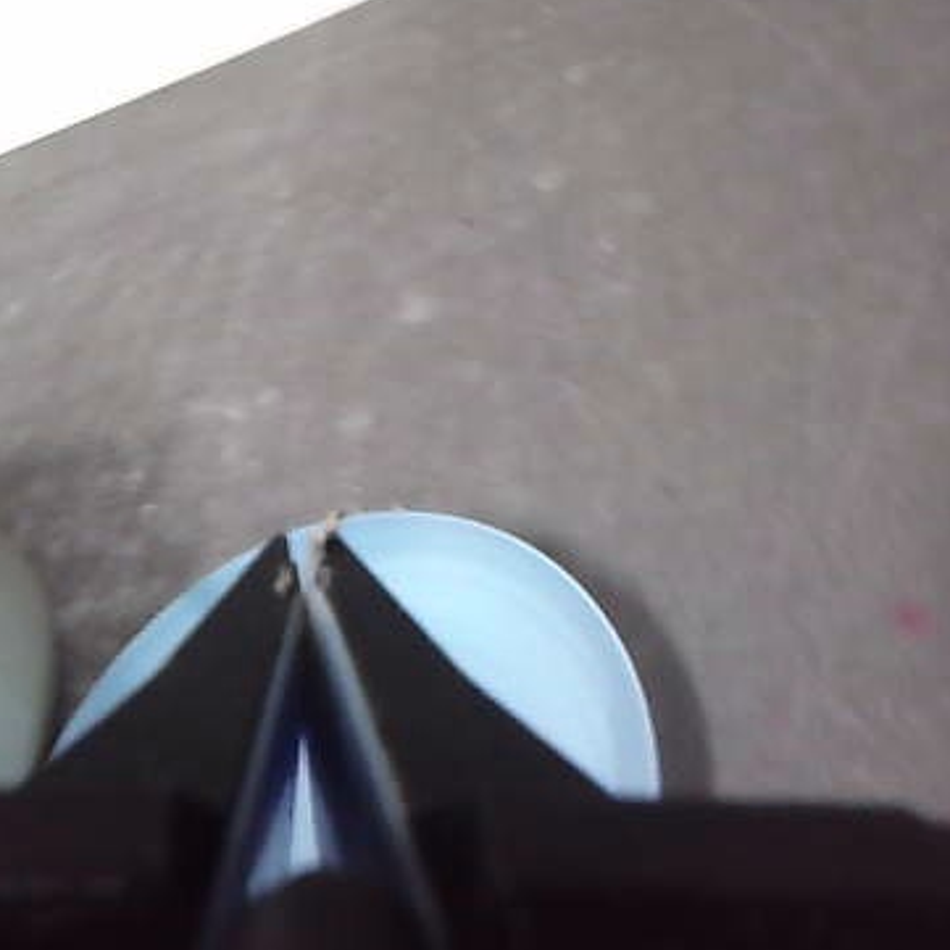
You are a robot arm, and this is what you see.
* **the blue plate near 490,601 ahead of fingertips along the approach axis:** 0.200 m.
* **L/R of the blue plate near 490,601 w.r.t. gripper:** Right.
